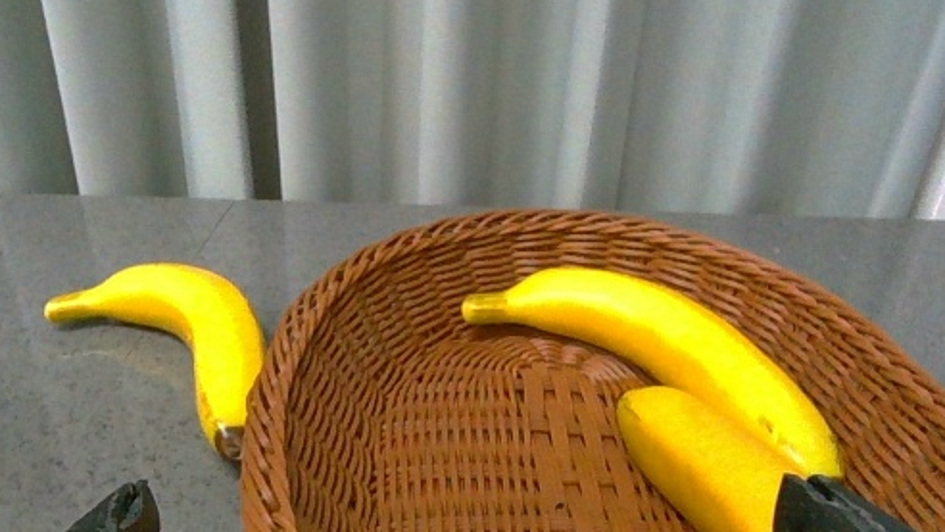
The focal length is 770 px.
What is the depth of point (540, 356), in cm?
40.1
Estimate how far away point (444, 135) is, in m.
0.615
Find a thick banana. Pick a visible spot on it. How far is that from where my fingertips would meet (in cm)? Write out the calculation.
Where the fingertips would meet: at (442, 497), depth ≈ 10.0 cm
Thick banana: at (652, 325), depth ≈ 36.9 cm
Forward = object depth - fingertip depth = 36.9 - 10.0 = 26.9 cm
Right of the fingertips ≈ 12.2 cm
Down from the fingertips ≈ -2.3 cm
Straight-line distance = sqrt(forward^2 + right^2 + down^2) = sqrt(26.9^2 + 12.2^2 + (-2.3)^2) = 29.6 cm
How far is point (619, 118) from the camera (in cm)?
61.3
